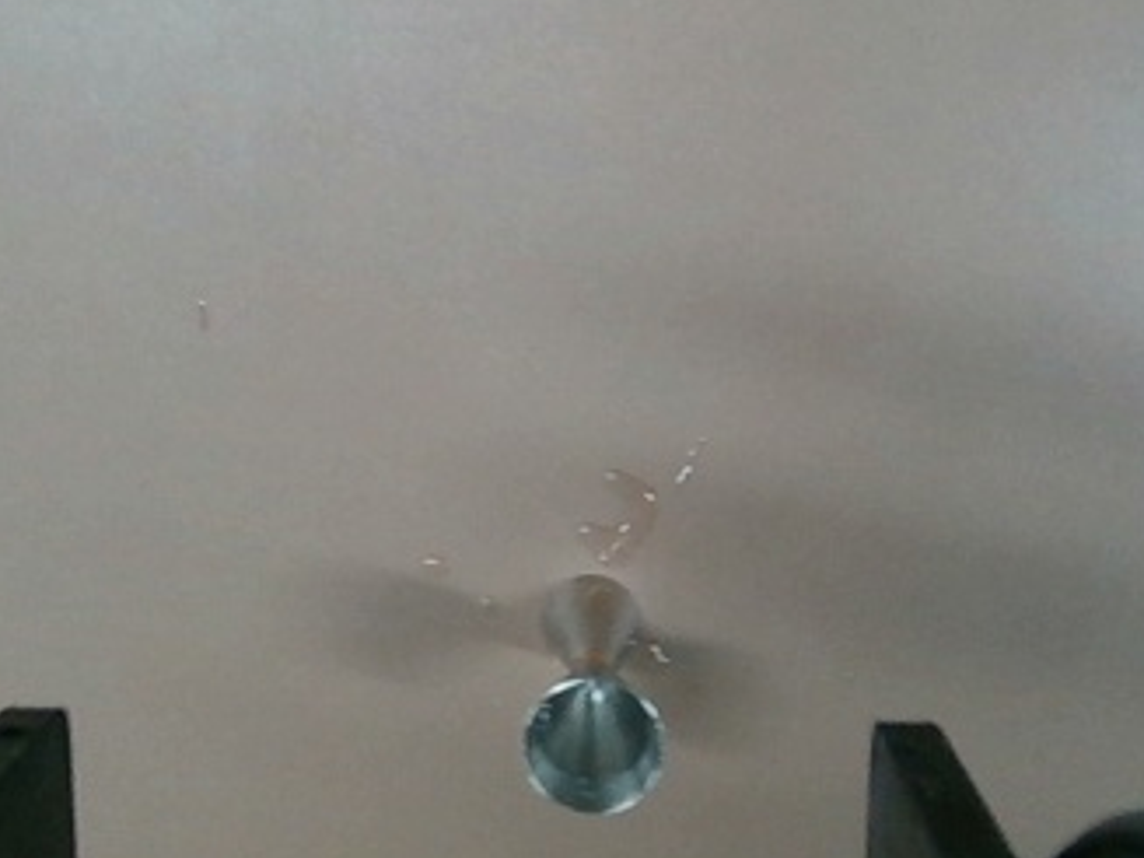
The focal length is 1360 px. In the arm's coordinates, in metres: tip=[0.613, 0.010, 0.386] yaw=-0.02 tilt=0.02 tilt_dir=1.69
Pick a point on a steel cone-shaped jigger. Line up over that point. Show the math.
Steel cone-shaped jigger: at (589, 607)
Where the gripper would land: (536, 363)
Error right in the image ≈ 0.020 m
Error up in the image ≈ -0.104 m
Image right, in the arm's axes = (cos(yaw), sin(yaw)) = (cos(-0.02), sin(-0.02)) = (1.000, -0.020)
Image up, in the arm's axes = (-sin(yaw), cos(yaw)) = (0.020, 1.000)
Move = error right · image right + error up · image up = 0.020 · (1.000, -0.020) + (-0.104) · (0.020, 1.000) = (0.018, -0.104) m
Goal = tip + move = (0.613, 0.010) + (0.018, -0.104) = (0.631, -0.094) m
Distance to move = √(0.018² + (-0.104)²) = 0.106 m
Already lined up (within 0.02 m)? 0.106 ≥ 0.02, so no
